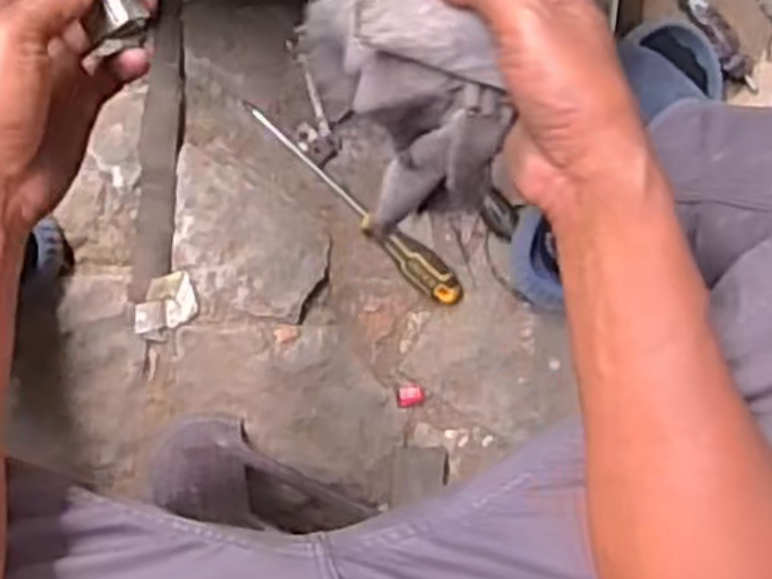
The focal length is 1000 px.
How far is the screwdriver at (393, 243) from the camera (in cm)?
90.2
